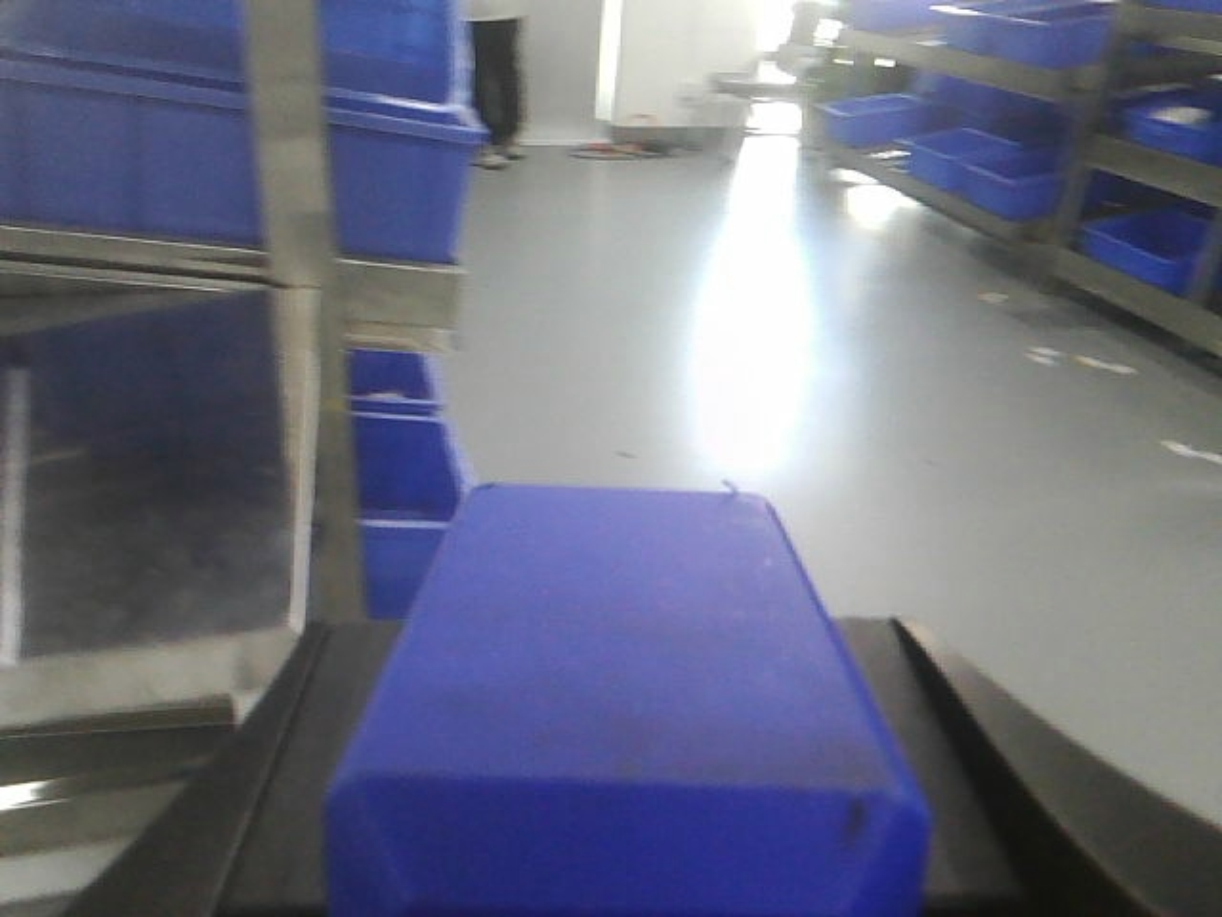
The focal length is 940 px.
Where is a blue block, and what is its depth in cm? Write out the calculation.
Position in the image: (621, 721)
Edges: (369, 702), (871, 702)
Apparent span = 871 - 369 = 502 px
True span ≈ 4.0 cm
Depth = focal length × true span / apparent span = 940 × 4.0 / 502 = 7.5 cm
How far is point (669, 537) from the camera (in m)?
0.11
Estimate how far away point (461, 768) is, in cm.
6.8
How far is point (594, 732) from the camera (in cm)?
7.2
